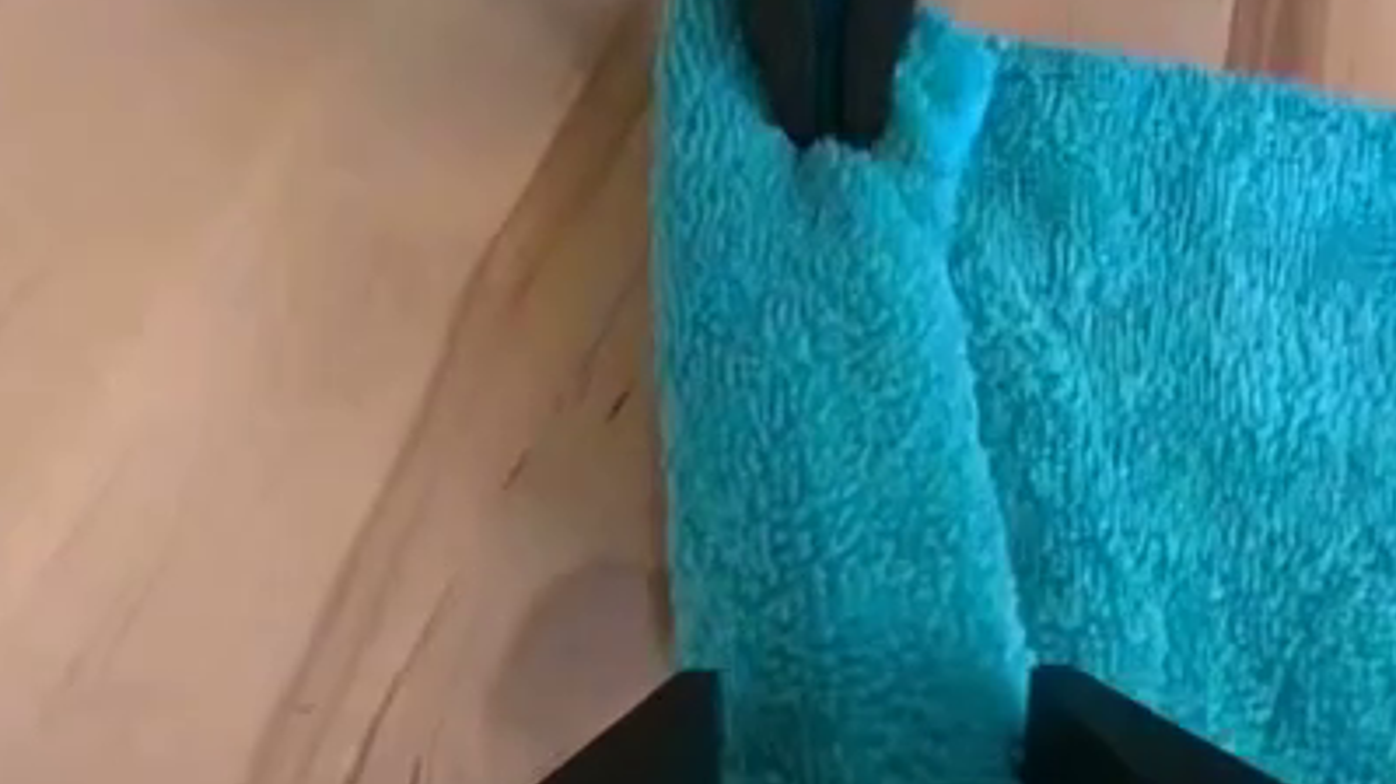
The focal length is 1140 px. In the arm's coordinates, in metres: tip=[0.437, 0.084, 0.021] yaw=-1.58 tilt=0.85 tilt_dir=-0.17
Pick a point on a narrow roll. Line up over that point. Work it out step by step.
Narrow roll: pixel (834, 554)
Spot straight below the gripper: (871, 721)
Error right in the picture ≈ -0.003 m
Error up in the picture ≈ 0.018 m
Picture right, in the arm's axes = (cos(yaw), sin(yaw)) = (cos(-1.58), sin(-1.58)) = (-0.009, -1.000)
Picture up, in the arm's axes = (-sin(yaw), cos(yaw)) = (1.000, -0.009)
Move = error right × picture right + error up × picture up = -0.003 × (-0.009, -1.000) + 0.018 × (1.000, -0.009) = (0.018, 0.003) m
Goal = tip + move = (0.437, 0.084) + (0.018, 0.003) = (0.455, 0.087) m
Length of the move = √(0.018² + 0.003²) = 0.018 m
Lined up to begin with (within 0.02 m)? 0.018 < 0.02, so yes
